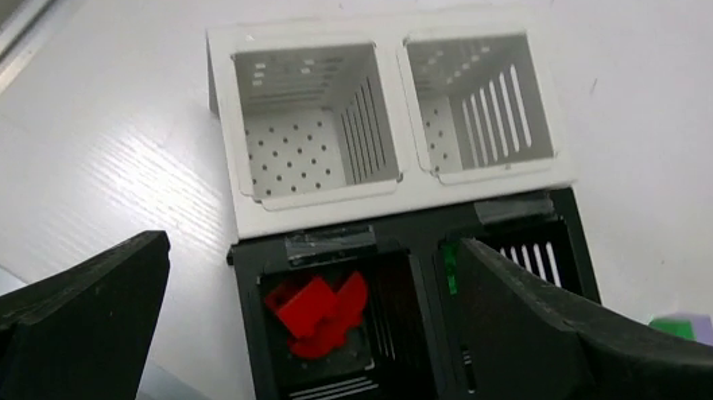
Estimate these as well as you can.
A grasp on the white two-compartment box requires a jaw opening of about 104 mm.
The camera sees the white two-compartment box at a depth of 297 mm.
